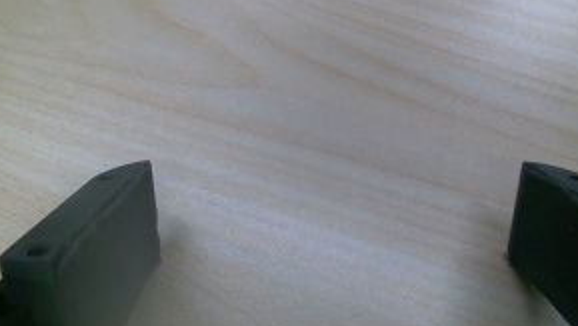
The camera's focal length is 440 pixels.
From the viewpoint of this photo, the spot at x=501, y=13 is 14cm away.
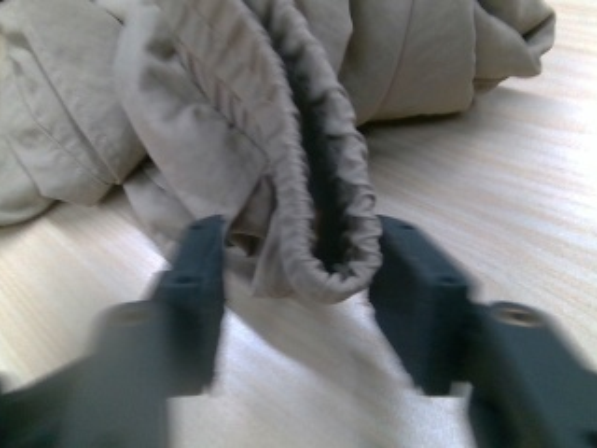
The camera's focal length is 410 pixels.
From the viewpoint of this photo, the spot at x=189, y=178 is 13cm away.
